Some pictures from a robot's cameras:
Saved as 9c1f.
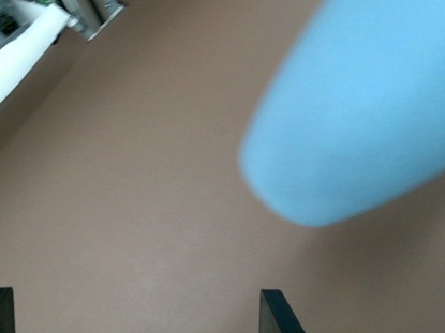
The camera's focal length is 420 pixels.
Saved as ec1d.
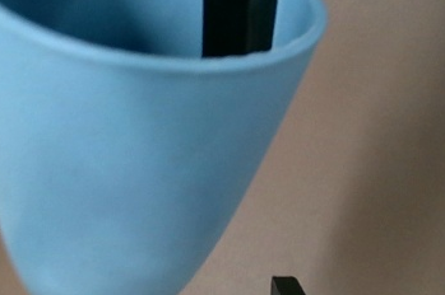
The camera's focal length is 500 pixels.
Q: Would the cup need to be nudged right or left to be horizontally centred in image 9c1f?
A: Left.
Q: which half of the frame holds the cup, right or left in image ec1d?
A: Left.
